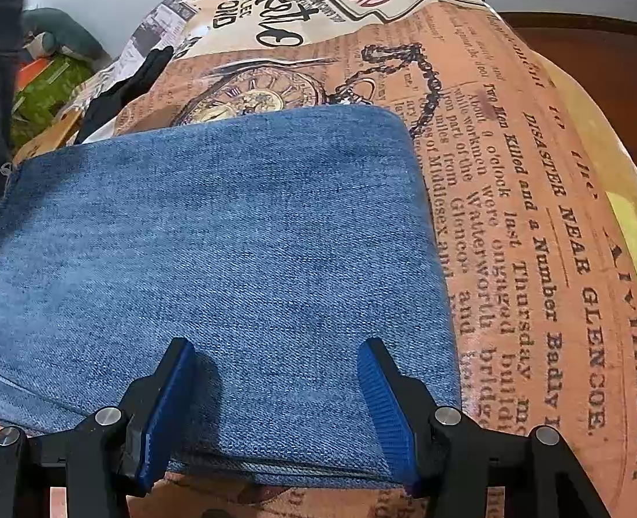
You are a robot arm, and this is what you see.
Of point x=399, y=64 and point x=28, y=20, nearest the camera position is point x=399, y=64.
Ranking point x=205, y=362 and point x=142, y=455 by depth, the farther comes out as point x=205, y=362.
Checking point x=384, y=512 against point x=275, y=253, the one with less depth is point x=384, y=512.
The camera sees point x=244, y=22 at a depth of 40.6 cm.
Measured point to point, point x=399, y=64 and point x=142, y=455 are 29.3 cm apart.
The direct distance between point x=275, y=253 and point x=205, y=362 works out to 4.8 cm.
